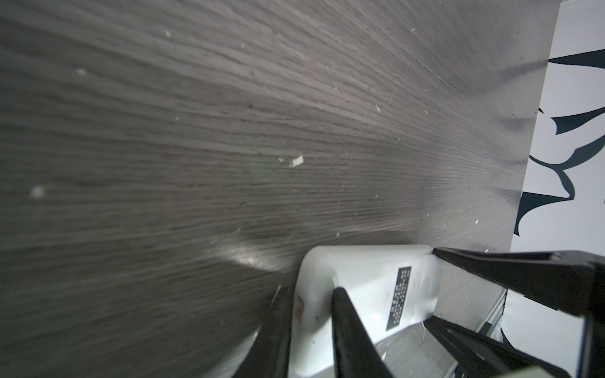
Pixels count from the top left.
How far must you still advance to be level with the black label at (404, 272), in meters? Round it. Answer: 0.03 m
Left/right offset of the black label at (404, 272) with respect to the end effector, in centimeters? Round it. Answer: Right by 6 cm
